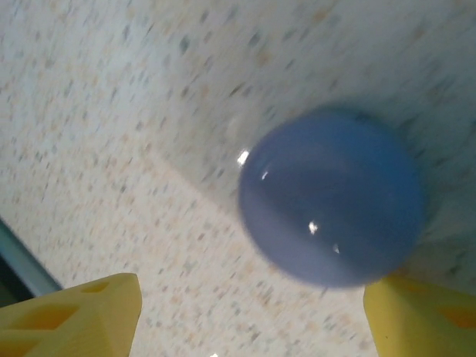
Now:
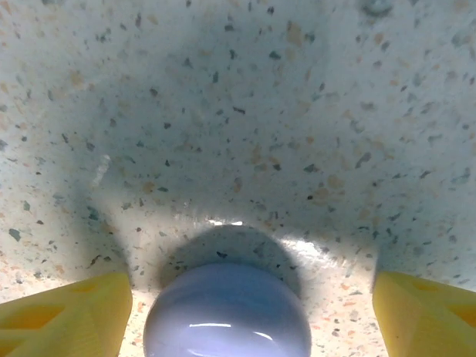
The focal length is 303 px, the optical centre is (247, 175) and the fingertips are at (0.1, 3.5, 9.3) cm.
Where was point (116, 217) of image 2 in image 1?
[274, 45]
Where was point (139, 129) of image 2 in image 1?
out of view
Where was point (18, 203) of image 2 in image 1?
[199, 10]
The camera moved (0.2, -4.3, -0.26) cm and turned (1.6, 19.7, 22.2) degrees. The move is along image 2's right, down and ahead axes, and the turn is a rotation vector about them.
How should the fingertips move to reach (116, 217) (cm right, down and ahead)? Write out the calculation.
In image 1: (274, 45)
Lens distortion: small
Without the rotation = (274, 45) rotated by (-1.6, -19.7, -22.2) degrees = (118, 68)
Parallax in y = 68 - 217 = -149 px
Pixels from centre = 68 - 175 = -107 px
Depth = (focal length * move down - pixels from centre * move ahead) / parallax = (303 * (-4.3) - (-107) * (-0.26)) / (-149) = (-1302.9 - 27.82) / (-149) = -1330.72 / (-149) = 8.9 cm
Right of the camera = (x - centre x) * depth / focal length = (116 - 247) * 8.9 / 303 = -3.8 cm
Down from the camera = (y - centre y) * depth / focal length = (217 - 175) * 8.9 / 303 = 1.2 cm
Offset = (right, down, depth) - fingertips = (-3.8, 1.2, 8.9) - (0.1, 3.5, 9.3) = (-3.9, -2.3, -0.4) cm
Is that point where the fingertips would close? no
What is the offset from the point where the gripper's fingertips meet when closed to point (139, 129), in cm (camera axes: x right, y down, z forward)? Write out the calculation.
In image 1: out of view, so can't triangulate
Depth ~ 7.8 cm
Right of the camera = (x - centre x) * depth / focal length = (139 - 247) * 7.8 / 303 = -2.8 cm
Down from the camera = (y - centre y) * depth / focal length = (129 - 175) * 7.8 / 303 = -1.2 cm
Offset = (right, down, depth) - fingertips = (-2.8, -1.2, 7.8) - (0.1, 3.5, 9.3) = (-2.9, -4.7, -1.5) cm
Is that point where the fingertips would close? no
